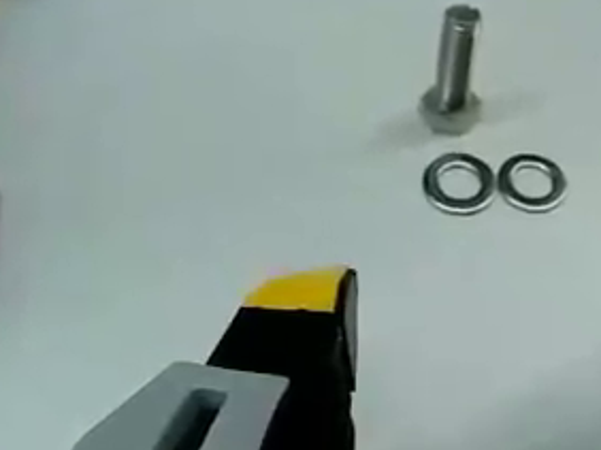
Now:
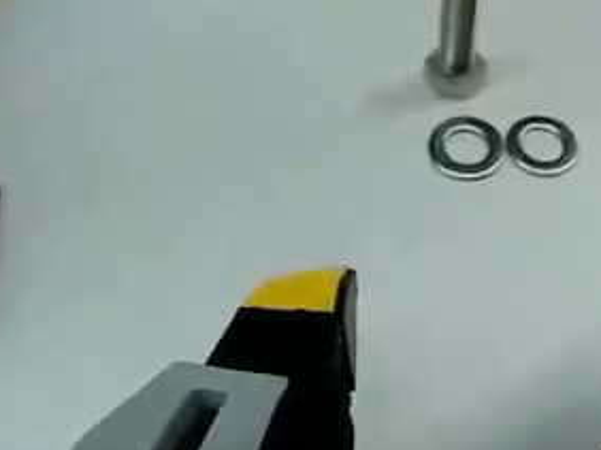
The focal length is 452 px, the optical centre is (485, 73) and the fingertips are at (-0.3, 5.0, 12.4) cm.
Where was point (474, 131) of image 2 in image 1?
[467, 167]
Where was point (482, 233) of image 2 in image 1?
[474, 265]
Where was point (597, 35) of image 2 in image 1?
[590, 76]
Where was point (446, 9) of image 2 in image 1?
[444, 49]
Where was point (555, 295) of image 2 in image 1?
[545, 325]
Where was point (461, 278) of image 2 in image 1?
[454, 306]
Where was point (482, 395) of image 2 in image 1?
[476, 416]
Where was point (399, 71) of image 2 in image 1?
[396, 106]
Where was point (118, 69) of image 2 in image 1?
[118, 86]
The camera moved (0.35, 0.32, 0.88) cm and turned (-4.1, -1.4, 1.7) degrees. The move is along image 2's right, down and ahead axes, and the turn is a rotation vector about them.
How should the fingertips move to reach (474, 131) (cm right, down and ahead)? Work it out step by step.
In image 1: (467, 167)
Lens distortion: small
With the camera's turn undone = (467, 167) rotated by (4.1, 1.4, -1.7) degrees = (480, 134)
Shift in x = 480 - 474 = 6 px, too small to triangulate
Estimated depth ≈ 22.2 cm
Right of the camera = (x - centre x) * depth / focal length = (474 - 485) * 22.2 / 452 = -0.5 cm
Down from the camera = (y - centre y) * depth / focal length = (131 - 73) * 22.2 / 452 = 2.8 cm
From the fingertips = (right, down, depth) - fingertips = (-0.5, 2.8, 22.2) - (-0.3, 5.0, 12.4) = (-0.2, -2.2, 9.8) cm
Between the fingers? no
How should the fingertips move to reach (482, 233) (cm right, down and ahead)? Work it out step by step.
In image 1: (474, 265)
Lens distortion: too large to triangulate
Estimated depth ≈ 18.3 cm
Right of the camera ≈ -0.1 cm
Down from the camera ≈ 6.8 cm
From the fingertips = (right, down, depth) - fingertips = (-0.1, 6.8, 18.3) - (-0.3, 5.0, 12.4) = (0.2, 1.8, 5.9) cm
Between the fingers? no
